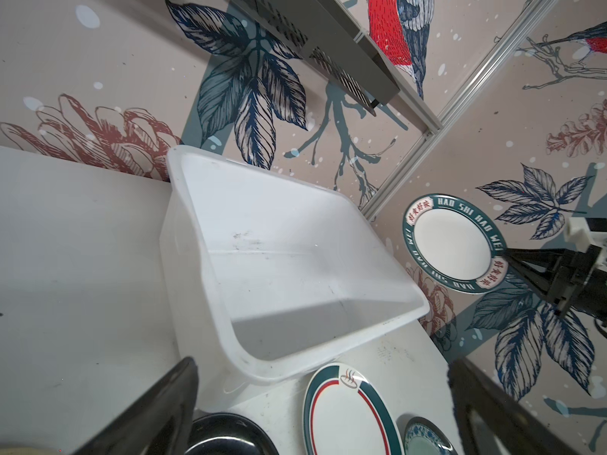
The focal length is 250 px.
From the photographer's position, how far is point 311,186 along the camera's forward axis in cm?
54.6

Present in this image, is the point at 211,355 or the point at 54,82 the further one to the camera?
the point at 54,82

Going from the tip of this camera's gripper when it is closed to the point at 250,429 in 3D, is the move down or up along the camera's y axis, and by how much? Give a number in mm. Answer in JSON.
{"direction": "down", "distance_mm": 160}

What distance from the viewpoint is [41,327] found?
27.7cm

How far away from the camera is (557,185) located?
558 mm

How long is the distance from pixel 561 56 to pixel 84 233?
1.036 m

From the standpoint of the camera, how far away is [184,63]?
43.4 cm

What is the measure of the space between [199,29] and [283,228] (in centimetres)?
35.9

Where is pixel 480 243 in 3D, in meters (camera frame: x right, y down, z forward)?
(0.293, 0.025, 0.403)

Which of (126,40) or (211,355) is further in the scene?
(126,40)

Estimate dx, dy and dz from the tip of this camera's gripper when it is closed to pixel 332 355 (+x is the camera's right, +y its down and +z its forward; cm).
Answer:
(2.4, 7.2, 16.5)

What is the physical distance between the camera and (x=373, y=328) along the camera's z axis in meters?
0.324

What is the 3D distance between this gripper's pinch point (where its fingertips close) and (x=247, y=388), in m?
0.213

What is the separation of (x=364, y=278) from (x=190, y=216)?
40.8cm

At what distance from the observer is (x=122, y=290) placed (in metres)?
0.344

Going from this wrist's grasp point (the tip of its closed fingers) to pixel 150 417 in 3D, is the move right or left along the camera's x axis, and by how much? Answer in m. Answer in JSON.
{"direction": "left", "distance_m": 0.047}

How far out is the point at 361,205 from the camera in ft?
3.056

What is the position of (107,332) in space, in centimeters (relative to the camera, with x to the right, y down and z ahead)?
(-21.7, 10.9, 30.4)

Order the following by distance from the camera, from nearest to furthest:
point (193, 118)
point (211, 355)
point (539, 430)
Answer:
point (539, 430)
point (211, 355)
point (193, 118)

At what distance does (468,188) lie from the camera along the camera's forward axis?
70.5 cm

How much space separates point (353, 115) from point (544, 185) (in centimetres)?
49.4

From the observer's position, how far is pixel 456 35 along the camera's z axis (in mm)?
608

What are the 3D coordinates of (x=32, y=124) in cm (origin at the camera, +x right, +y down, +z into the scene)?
(-39.8, -14.3, 40.5)

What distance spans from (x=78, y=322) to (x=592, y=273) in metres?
0.629

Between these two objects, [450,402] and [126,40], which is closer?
[126,40]

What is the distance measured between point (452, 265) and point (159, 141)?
559mm

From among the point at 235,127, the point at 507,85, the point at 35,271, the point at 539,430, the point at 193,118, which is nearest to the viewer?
the point at 539,430
